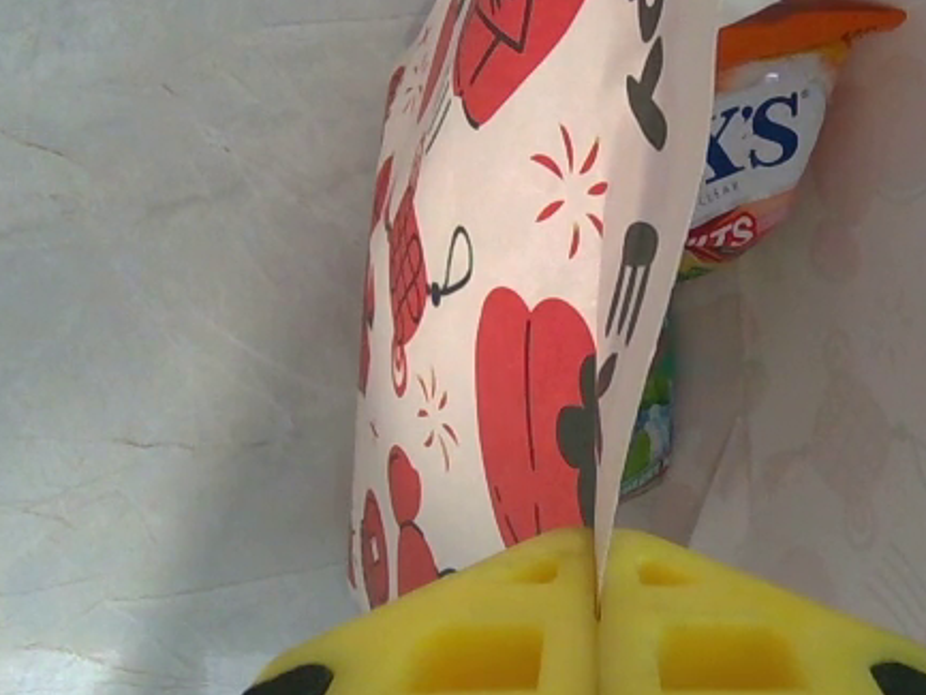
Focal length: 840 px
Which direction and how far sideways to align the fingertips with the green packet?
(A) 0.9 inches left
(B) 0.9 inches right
(B) 0.9 inches right
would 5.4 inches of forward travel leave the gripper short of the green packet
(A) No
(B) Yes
(B) Yes
